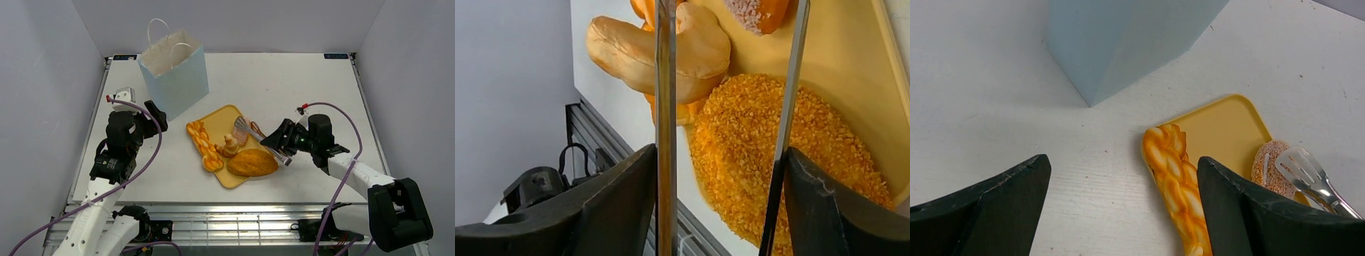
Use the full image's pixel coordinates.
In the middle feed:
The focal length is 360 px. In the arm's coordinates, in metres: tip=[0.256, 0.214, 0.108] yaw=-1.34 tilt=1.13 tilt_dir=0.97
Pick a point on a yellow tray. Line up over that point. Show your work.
Yellow tray: at (884, 89)
Spot straight below the gripper: (803, 139)
Gap right in the image: about 0.015 m
Gap up in the image: about 0.024 m
Image right, in the arm's axes = (cos(yaw), sin(yaw)) = (cos(-1.34), sin(-1.34)) = (0.229, -0.973)
Image up, in the arm's axes = (-sin(yaw), cos(yaw)) = (0.973, 0.229)
Move = gap right * image right + gap up * image up = 0.015 * (0.229, -0.973) + 0.024 * (0.973, 0.229) = (0.027, -0.009) m
New position = tip + move = (0.256, 0.214) + (0.027, -0.009) = (0.283, 0.205) m
Length of the move = sqrt(0.027^2 + (-0.009)^2) = 0.028 m
Already lined up (within 0.02 m)? 0.028 >= 0.02, so no
